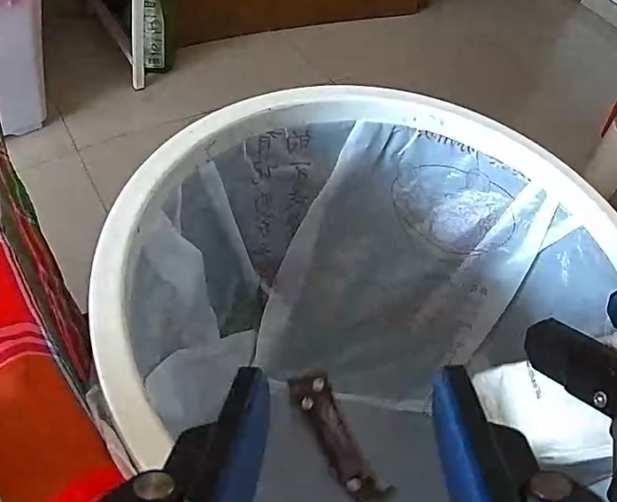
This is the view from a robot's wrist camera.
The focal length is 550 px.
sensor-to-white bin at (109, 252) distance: 182 millimetres
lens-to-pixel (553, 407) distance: 159 millimetres
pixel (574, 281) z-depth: 260 millimetres
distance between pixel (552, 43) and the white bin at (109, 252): 1872 millimetres
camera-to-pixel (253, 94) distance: 1126 millimetres
